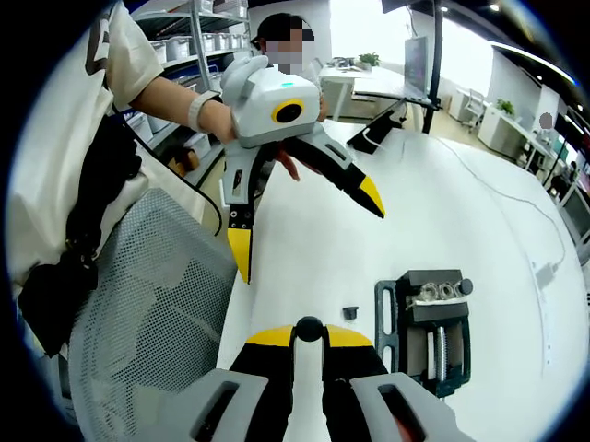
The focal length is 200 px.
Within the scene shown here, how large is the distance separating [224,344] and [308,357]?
0.102 meters

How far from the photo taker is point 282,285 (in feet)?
0.787

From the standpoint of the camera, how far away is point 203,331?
20.8 cm

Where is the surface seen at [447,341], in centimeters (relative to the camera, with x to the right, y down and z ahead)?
(15.3, 11.6, 14.6)

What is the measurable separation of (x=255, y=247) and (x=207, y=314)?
0.120m

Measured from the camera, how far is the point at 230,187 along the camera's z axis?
6.35 inches

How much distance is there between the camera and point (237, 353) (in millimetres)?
190

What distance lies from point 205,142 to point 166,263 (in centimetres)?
186.6

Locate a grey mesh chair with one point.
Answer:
(139, 314)

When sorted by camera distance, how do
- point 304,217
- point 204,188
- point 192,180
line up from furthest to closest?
point 204,188
point 192,180
point 304,217

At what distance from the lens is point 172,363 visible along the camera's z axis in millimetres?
153

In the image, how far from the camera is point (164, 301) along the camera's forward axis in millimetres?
171

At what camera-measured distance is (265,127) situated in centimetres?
14.1

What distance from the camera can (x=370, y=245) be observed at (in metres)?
0.266

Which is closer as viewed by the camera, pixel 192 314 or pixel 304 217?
pixel 192 314

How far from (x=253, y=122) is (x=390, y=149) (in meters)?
0.409

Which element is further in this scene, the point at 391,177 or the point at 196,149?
the point at 196,149

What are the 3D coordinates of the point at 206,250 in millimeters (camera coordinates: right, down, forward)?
(-129, 22, 233)
